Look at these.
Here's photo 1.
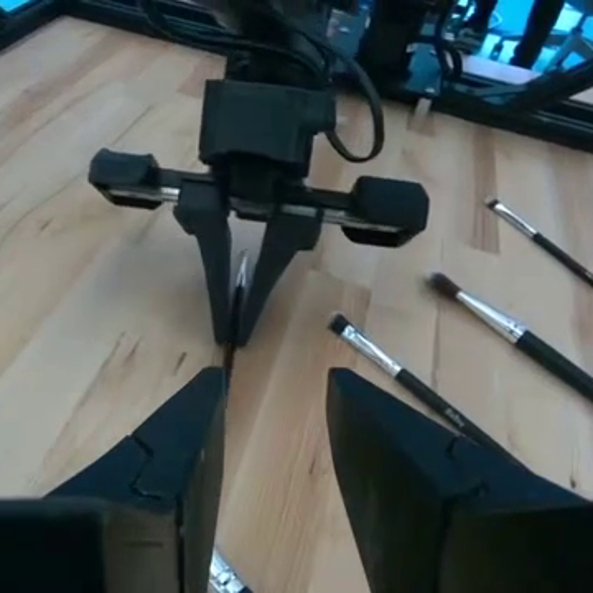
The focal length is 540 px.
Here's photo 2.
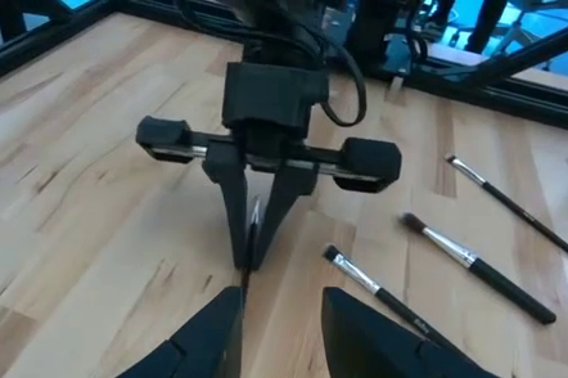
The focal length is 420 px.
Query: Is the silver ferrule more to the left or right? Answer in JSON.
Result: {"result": "right"}
